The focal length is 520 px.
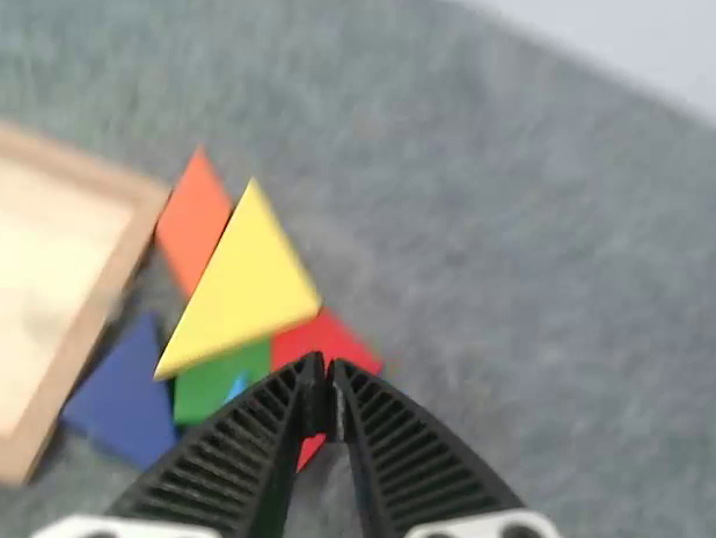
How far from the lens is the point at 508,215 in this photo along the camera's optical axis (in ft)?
0.975

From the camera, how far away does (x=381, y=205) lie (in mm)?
269

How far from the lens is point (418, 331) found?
9.66 inches

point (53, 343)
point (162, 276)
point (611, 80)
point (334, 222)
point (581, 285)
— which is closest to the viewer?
point (53, 343)

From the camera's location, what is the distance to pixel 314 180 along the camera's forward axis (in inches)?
10.31

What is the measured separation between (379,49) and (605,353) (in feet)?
0.711

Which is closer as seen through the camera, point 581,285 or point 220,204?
point 220,204

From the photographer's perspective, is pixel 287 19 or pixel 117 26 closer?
pixel 117 26

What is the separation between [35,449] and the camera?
6.76 inches

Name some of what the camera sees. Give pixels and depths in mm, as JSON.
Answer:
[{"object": "dark blue triangle", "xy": [122, 394], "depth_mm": 184}]

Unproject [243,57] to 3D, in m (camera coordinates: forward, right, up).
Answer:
(0.282, -0.061, 0.114)

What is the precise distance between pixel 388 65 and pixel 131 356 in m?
0.225

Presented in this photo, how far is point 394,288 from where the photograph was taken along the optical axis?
251mm

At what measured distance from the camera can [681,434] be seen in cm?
27.2

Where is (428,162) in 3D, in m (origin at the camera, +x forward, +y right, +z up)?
(0.294, 0.039, 0.059)

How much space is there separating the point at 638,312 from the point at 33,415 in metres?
0.294

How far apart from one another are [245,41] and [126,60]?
0.214 ft

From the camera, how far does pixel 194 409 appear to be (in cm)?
18.9
